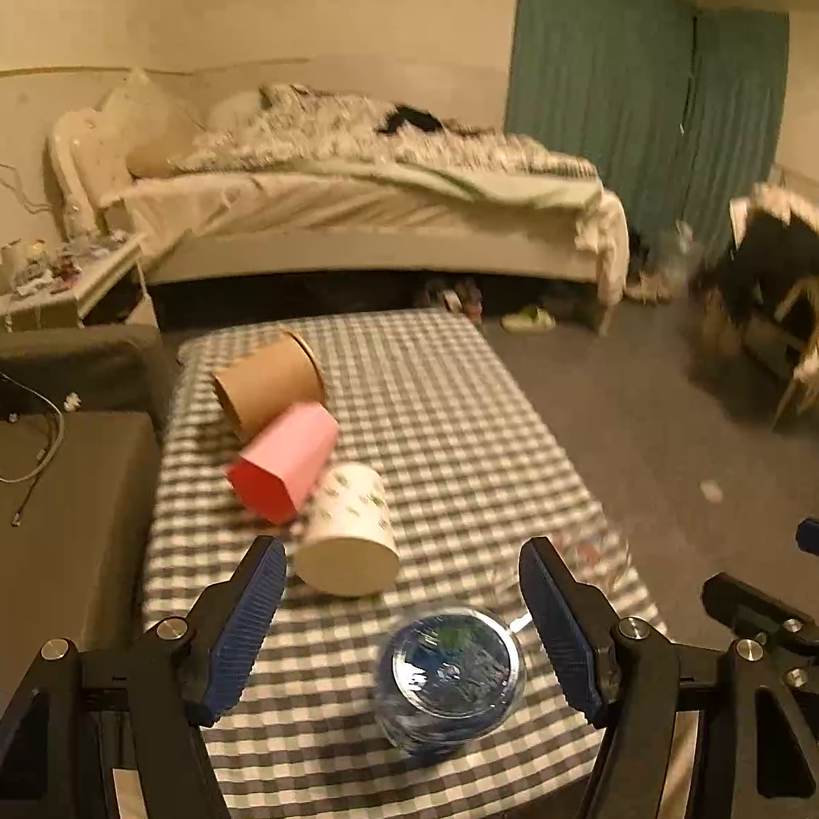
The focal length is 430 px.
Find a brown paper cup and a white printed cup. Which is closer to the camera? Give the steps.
Brown paper cup: at (271, 383), depth ≈ 36.7 cm
White printed cup: at (349, 532), depth ≈ 26.0 cm
Compare the depths: 26.0 < 36.7
Answer: white printed cup
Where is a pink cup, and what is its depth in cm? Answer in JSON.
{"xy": [286, 460], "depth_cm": 31.5}
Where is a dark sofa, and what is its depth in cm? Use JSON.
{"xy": [33, 514], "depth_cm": 51.5}
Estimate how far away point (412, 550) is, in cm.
33.0
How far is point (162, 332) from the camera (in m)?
1.45
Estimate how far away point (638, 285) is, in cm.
205.0
